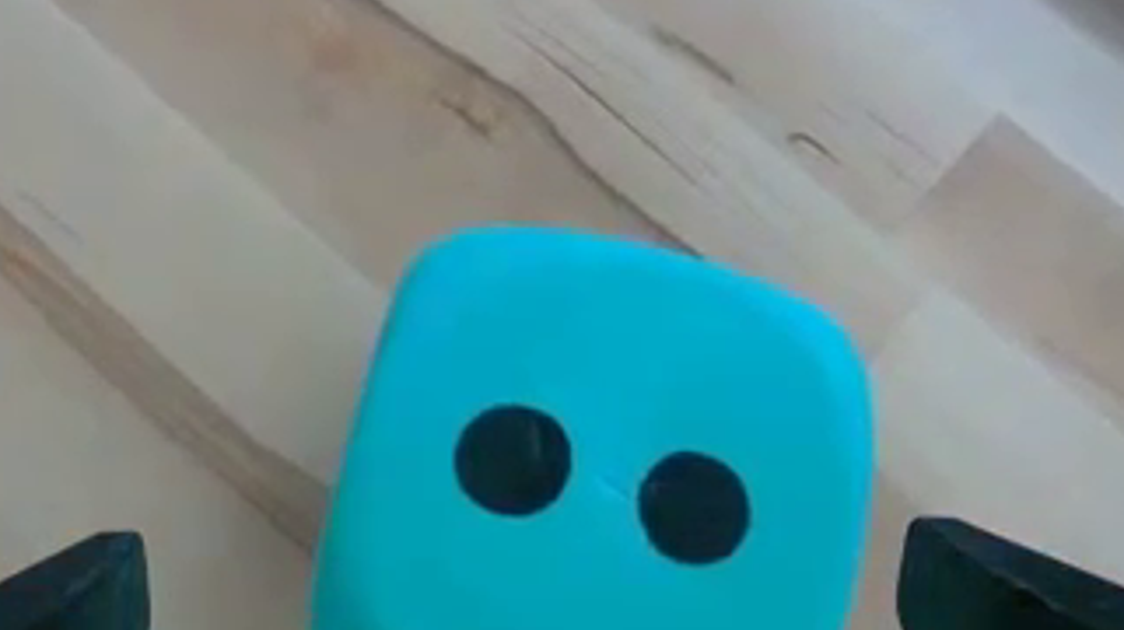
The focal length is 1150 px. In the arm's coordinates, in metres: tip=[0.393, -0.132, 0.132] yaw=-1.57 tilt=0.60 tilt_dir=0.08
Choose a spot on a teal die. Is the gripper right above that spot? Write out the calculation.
Teal die: at (590, 512)
Spot straight below the gripper: (538, 618)
Gap right in the picture ≈ 0.008 m
Gap up in the picture ≈ 0.016 m
Picture right, in the arm's axes = (cos(yaw), sin(yaw)) = (cos(-1.57), sin(-1.57)) = (0.001, -1.000)
Picture up, in the arm's axes = (-sin(yaw), cos(yaw)) = (1.000, 0.001)
Move = gap right × picture right + gap up × picture up = 0.008 × (0.001, -1.000) + 0.016 × (1.000, 0.001) = (0.016, -0.008) m
New position = tip + move = (0.393, -0.132) + (0.016, -0.008) = (0.409, -0.140) m
Distance to move = √(0.016² + (-0.008)²) = 0.018 m
Lined up (within 0.02 m)? 0.018 < 0.02, so yes
